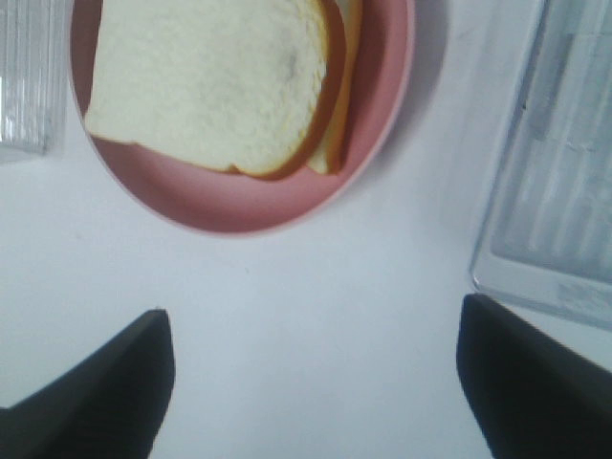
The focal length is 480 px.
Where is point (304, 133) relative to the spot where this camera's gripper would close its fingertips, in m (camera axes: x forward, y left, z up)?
(0.102, 0.001, 0.068)

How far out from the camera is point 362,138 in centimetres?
25.0

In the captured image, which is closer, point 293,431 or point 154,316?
point 154,316

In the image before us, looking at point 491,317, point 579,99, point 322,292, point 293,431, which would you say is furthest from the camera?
point 293,431

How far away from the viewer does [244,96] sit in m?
0.23

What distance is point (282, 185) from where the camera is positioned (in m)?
0.28

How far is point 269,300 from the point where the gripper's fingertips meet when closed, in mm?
186

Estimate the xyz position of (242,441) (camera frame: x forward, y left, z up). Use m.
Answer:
(0.326, 0.043, -0.155)

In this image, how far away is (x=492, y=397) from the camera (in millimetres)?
102

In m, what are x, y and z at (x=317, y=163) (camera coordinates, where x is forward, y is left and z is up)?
(0.248, -0.006, 0.026)

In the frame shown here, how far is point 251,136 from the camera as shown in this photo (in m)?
0.23

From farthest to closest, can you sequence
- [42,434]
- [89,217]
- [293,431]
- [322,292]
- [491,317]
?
1. [89,217]
2. [293,431]
3. [322,292]
4. [491,317]
5. [42,434]

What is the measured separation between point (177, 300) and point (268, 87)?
173 mm

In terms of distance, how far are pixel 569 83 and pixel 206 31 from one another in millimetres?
173

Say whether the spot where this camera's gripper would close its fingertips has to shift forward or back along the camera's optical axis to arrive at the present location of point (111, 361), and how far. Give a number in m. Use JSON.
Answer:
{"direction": "back", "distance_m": 0.030}

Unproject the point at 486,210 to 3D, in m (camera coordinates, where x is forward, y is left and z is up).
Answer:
(0.249, -0.094, 0.001)

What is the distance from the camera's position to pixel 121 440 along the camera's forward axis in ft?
0.30

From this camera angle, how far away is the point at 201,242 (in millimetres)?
314

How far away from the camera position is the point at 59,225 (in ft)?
1.17

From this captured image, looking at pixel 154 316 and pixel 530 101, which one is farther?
pixel 530 101

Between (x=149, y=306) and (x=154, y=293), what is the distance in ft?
0.04

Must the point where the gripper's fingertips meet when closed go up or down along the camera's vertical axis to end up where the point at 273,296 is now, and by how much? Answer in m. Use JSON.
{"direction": "down", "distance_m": 0.022}

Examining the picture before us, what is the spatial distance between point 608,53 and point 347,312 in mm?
186

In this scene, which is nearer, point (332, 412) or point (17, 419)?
point (17, 419)

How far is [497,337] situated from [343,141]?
6.81 inches

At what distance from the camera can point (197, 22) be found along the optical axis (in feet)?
0.76

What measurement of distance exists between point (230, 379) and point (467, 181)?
0.651 feet
